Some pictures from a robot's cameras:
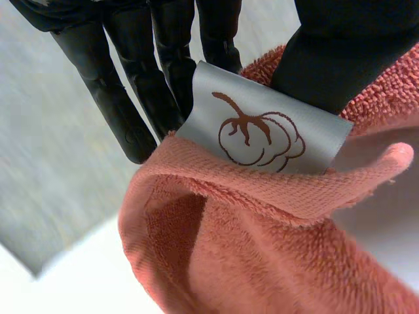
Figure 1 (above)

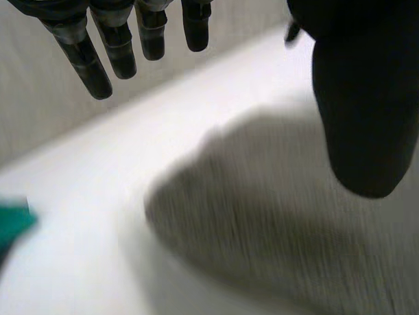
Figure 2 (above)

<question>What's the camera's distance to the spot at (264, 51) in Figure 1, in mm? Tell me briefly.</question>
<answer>Close to 630 mm.</answer>
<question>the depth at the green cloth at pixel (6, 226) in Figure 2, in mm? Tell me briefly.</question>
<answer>Maybe 291 mm.</answer>
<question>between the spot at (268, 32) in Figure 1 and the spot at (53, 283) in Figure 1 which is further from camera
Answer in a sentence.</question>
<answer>It would be the spot at (268, 32) in Figure 1.</answer>
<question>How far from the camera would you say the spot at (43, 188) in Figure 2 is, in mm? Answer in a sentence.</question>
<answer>I'd say 433 mm.</answer>
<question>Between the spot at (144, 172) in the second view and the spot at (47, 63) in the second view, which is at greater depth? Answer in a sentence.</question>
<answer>The spot at (47, 63) in the second view is the more distant one.</answer>
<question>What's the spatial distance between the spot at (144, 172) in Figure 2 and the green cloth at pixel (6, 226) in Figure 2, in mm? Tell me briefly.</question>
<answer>Estimated: 165 mm.</answer>
